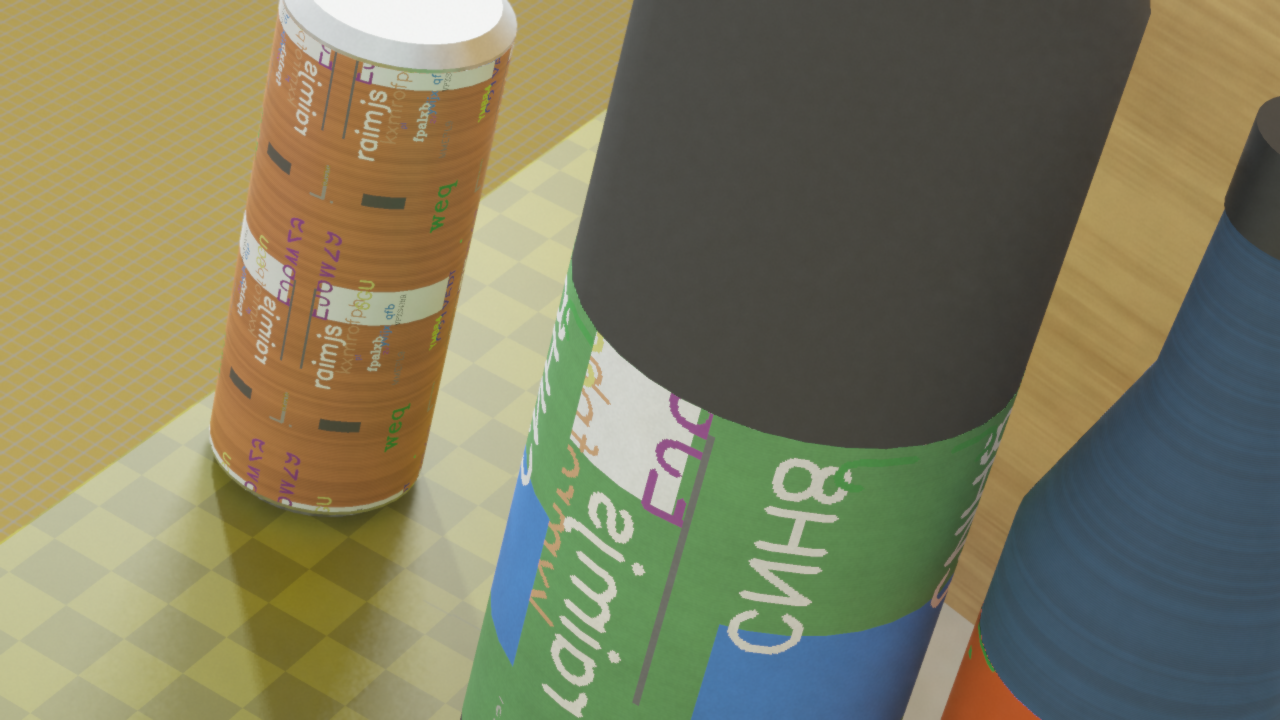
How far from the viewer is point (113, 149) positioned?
247.9 cm

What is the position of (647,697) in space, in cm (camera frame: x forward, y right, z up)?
(58.1, 0.1, -6.4)

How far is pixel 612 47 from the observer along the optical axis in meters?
2.79

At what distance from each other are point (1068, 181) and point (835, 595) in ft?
0.30

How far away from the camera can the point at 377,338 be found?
71.0 centimetres

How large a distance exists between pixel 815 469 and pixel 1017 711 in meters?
0.06

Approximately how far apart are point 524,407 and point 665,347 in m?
0.26

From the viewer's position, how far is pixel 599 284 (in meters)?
0.56

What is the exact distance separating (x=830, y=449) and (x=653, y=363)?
35 millimetres

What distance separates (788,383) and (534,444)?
0.233 feet

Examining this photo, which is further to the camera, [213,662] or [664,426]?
[213,662]

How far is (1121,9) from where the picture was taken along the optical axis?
1.698ft

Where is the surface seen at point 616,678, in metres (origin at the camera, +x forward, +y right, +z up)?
(0.582, -0.004, -0.060)

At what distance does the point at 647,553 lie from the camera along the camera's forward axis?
565 millimetres

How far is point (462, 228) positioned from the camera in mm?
707

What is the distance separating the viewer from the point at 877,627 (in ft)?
1.90

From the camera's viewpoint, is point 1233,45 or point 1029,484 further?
point 1029,484

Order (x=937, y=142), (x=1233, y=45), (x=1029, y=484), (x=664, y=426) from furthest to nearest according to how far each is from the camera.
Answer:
(x=1029, y=484), (x=1233, y=45), (x=664, y=426), (x=937, y=142)

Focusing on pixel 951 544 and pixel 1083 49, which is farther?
pixel 951 544

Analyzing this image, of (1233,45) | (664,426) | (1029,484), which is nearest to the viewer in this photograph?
(664,426)

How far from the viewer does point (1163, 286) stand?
27.22 inches

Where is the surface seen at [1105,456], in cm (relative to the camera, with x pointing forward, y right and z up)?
(54.6, 8.3, -1.7)

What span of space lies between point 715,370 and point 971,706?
88 millimetres
